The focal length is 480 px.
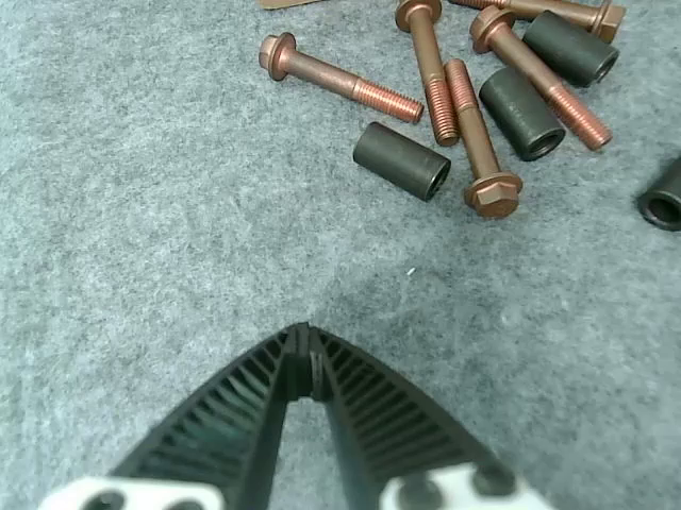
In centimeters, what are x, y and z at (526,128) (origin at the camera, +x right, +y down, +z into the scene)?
(6.9, -4.7, 17.9)

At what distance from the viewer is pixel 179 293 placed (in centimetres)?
18.3

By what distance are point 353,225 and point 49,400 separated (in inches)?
5.00

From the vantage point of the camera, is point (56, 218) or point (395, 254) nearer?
point (395, 254)

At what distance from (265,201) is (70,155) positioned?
9.4 cm

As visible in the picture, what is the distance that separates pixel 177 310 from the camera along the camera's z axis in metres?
0.180

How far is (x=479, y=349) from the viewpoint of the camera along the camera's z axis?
0.538 ft

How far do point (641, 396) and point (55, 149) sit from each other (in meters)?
0.250

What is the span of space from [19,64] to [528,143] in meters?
0.244

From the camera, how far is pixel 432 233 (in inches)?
7.17

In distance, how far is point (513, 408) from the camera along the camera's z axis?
6.13 inches

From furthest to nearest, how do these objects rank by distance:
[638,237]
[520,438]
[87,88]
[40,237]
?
1. [87,88]
2. [40,237]
3. [638,237]
4. [520,438]

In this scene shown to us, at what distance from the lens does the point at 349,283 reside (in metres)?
0.178

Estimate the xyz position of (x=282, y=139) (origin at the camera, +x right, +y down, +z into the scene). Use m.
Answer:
(-0.024, -0.050, 0.206)

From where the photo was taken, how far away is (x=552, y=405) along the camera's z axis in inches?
6.11

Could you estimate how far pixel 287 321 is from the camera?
0.174 meters

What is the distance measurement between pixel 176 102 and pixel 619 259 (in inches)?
7.65

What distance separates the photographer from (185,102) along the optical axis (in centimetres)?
21.9

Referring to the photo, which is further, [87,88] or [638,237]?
[87,88]

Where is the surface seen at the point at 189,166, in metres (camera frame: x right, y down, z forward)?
(-0.063, -0.038, 0.205)

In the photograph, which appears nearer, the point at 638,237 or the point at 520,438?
the point at 520,438

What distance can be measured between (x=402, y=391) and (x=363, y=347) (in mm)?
70

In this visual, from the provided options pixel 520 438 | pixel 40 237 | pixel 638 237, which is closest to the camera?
pixel 520 438
